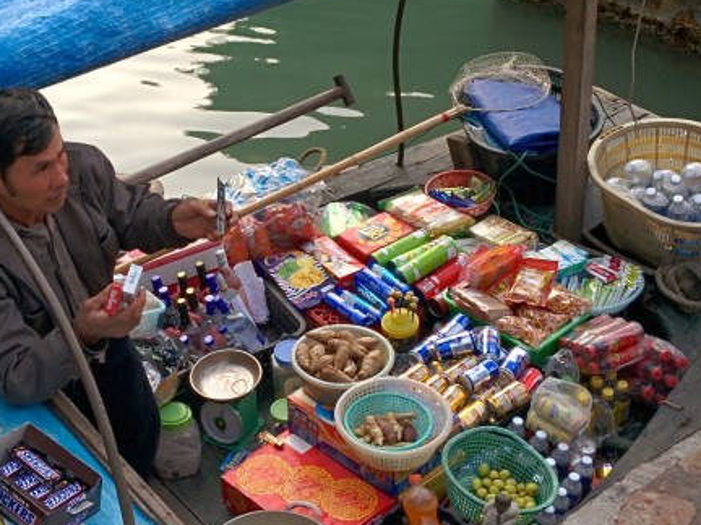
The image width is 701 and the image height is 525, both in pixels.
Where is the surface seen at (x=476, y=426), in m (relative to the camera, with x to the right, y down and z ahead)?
(0.43, 0.57, 4.32)

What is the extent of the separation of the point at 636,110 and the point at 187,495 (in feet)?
10.4

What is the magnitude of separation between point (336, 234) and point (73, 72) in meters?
2.34

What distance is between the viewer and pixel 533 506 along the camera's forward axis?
406 centimetres

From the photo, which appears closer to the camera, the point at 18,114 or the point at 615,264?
the point at 18,114

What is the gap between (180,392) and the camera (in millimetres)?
4651

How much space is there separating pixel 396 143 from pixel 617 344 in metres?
1.43

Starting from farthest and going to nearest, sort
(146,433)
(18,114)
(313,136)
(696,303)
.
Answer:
1. (313,136)
2. (696,303)
3. (146,433)
4. (18,114)

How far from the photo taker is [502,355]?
4655mm

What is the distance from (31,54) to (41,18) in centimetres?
12

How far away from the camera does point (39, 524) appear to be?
308 centimetres

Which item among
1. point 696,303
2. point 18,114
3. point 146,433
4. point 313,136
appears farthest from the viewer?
point 313,136

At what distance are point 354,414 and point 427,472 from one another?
32 cm

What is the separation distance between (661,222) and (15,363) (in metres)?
2.80

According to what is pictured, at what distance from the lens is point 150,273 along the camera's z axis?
4.82 m

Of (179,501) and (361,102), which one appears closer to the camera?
(179,501)

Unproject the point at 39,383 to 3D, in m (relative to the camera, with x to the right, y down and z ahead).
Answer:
(-0.86, 0.33, 3.37)

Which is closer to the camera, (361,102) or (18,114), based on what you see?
(18,114)

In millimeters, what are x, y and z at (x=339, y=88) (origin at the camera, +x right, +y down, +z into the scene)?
(-41, -635, 4487)

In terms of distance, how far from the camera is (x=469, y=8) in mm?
9378

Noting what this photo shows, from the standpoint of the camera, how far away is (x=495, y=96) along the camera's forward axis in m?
5.78

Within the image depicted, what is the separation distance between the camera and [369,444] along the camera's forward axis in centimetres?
407

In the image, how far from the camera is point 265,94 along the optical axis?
8110 mm
